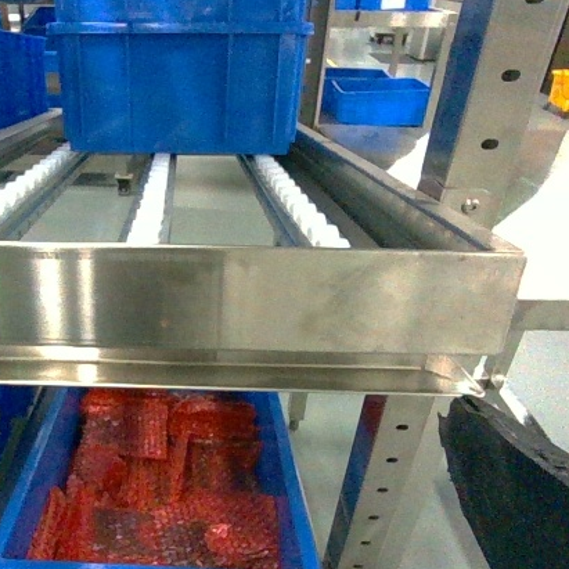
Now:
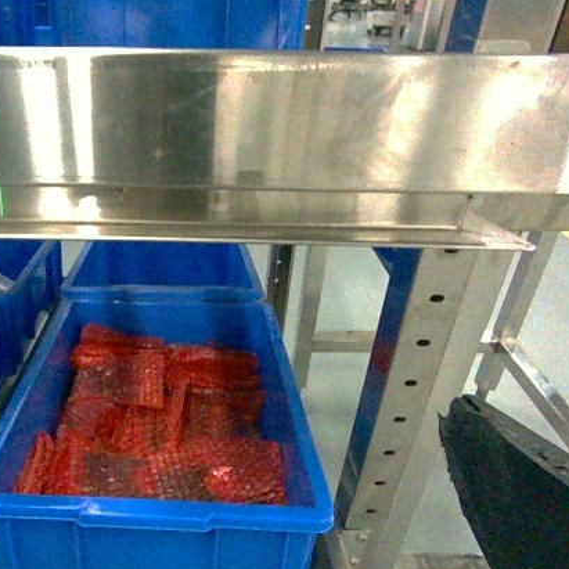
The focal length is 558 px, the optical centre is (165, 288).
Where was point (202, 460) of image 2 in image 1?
[202, 516]
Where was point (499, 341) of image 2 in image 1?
[491, 376]
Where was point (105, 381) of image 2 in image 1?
[113, 432]
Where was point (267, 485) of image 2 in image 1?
[262, 543]
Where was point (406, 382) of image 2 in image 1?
[388, 459]
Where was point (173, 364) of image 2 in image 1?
[176, 415]
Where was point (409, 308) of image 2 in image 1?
[389, 398]
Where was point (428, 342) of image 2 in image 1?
[406, 427]
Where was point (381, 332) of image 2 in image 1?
[366, 412]
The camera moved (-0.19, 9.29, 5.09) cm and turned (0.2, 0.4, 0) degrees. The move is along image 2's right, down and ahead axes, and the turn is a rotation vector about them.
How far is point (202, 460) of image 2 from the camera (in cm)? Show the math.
In image 1: (202, 516)
Lens distortion: small
With the camera's turn undone = (202, 516) rotated by (-0.2, -0.4, 0) degrees = (198, 518)
Disparity in y = 518 - 460 = 58 px
Pixels from centre = 518 - 288 = 230 px
Depth = (focal length * move down - pixels from centre * move ahead) / disparity = (558 * 9.29 - 230 * 5.09) / 58 = (5183.82 - 1170.7) / 58 = 4013.12 / 58 = 69.2 cm
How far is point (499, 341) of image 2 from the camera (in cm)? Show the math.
In image 1: (491, 376)
Lens distortion: small
With the camera's turn undone = (491, 376) rotated by (-0.2, -0.4, 0) degrees = (486, 378)
Disparity in y = 378 - 341 = 37 px
Pixels from centre = 378 - 288 = 90 px
Depth = (focal length * move down - pixels from centre * move ahead) / disparity = (558 * 9.29 - 90 * 5.09) / 37 = (5183.82 - 458.1) / 37 = 4725.72 / 37 = 127.7 cm
